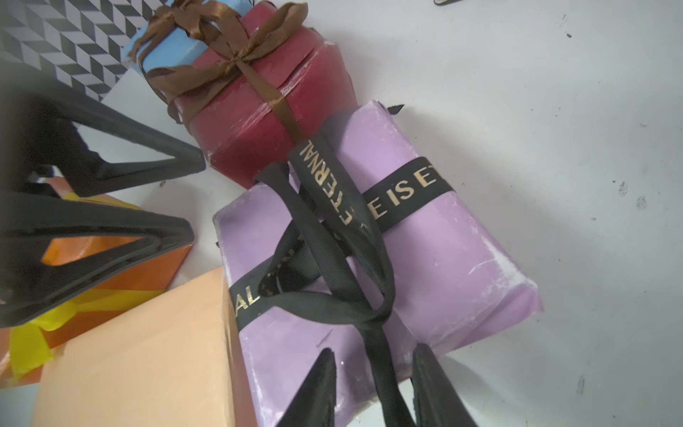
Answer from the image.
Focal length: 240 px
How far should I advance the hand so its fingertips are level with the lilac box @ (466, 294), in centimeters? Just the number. 1.8
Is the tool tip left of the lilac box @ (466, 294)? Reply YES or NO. YES.
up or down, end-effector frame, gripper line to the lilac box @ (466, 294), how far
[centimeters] 1.5 up
